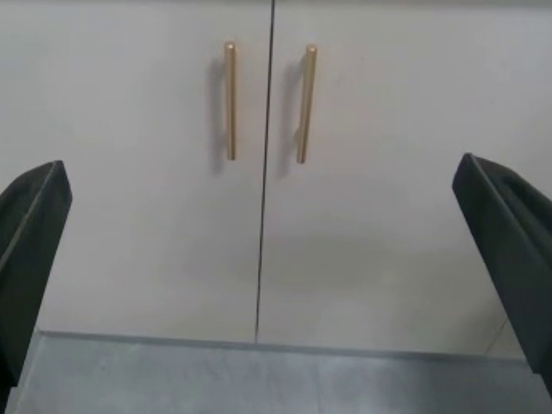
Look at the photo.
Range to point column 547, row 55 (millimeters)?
544mm
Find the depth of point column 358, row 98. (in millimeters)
573mm
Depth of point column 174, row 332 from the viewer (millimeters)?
912mm
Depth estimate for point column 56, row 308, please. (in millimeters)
851mm
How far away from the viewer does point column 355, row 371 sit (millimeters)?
1038mm
